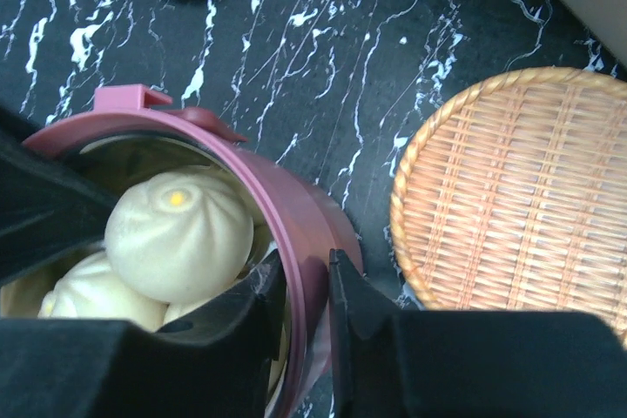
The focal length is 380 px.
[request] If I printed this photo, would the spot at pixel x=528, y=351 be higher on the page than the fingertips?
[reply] No.
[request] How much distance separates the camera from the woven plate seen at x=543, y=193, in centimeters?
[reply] I'd say 23.7 cm.
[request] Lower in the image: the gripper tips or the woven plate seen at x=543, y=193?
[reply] In the image, the gripper tips appear lower than the woven plate seen at x=543, y=193.
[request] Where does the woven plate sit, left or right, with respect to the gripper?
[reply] Right, as far as I can tell.
